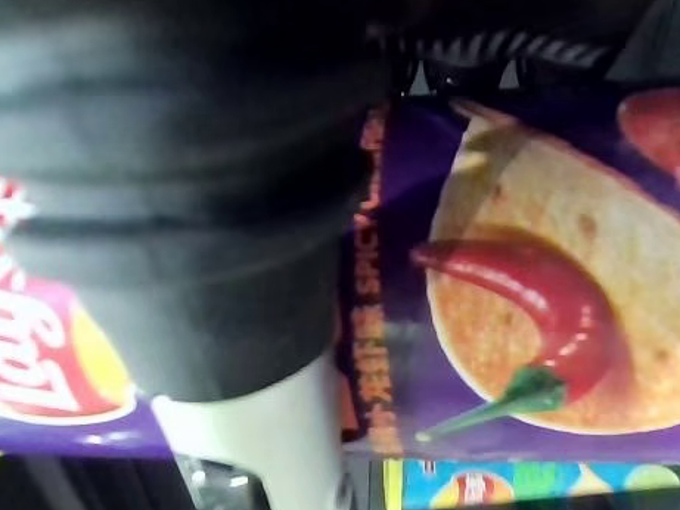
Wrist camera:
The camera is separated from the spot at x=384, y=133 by 79mm.
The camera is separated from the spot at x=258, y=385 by 65mm.
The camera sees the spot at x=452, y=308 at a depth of 73mm.
